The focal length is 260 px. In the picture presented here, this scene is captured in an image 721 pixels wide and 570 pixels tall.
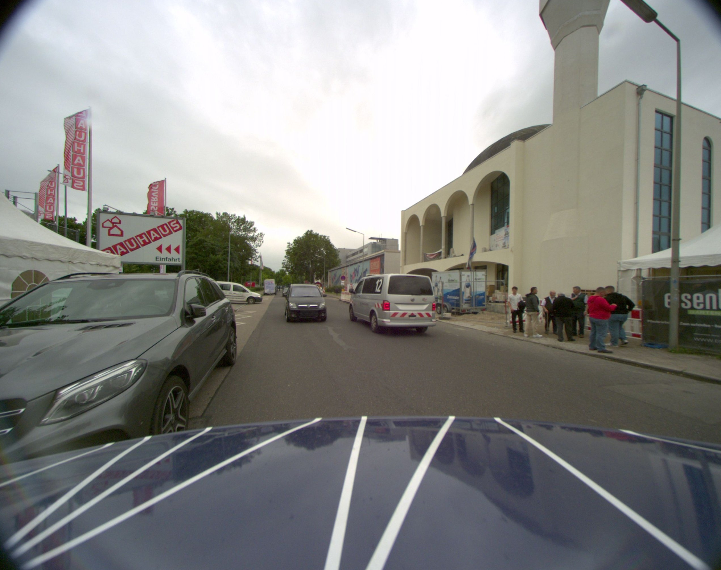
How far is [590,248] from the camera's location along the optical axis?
538 inches

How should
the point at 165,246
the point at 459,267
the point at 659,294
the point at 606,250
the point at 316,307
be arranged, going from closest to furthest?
the point at 659,294
the point at 316,307
the point at 606,250
the point at 165,246
the point at 459,267

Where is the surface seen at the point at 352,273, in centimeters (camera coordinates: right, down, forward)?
(-168, -257, 5934)

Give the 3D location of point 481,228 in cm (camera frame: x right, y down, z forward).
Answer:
(1098, -513, 2331)

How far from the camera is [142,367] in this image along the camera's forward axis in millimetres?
2157

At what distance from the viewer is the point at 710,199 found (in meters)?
14.6

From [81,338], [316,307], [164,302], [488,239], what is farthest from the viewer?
[488,239]

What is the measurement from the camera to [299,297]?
1222 cm

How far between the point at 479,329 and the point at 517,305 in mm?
2208

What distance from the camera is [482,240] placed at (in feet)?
75.9

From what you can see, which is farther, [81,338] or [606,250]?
[606,250]

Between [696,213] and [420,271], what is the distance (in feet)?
76.3

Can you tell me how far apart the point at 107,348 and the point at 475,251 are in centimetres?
2298

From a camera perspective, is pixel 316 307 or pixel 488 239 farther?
pixel 488 239

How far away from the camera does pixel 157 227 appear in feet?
51.5

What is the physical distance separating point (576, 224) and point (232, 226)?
6313cm

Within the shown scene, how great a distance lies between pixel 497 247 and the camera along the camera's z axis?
21.3 m

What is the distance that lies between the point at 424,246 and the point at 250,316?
26.0 metres

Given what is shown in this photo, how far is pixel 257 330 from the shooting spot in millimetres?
9735

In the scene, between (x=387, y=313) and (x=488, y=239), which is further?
(x=488, y=239)

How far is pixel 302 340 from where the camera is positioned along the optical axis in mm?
7776

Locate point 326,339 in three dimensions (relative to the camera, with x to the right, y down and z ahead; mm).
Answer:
(-1020, 1661, 7833)

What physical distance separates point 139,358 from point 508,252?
20496 millimetres
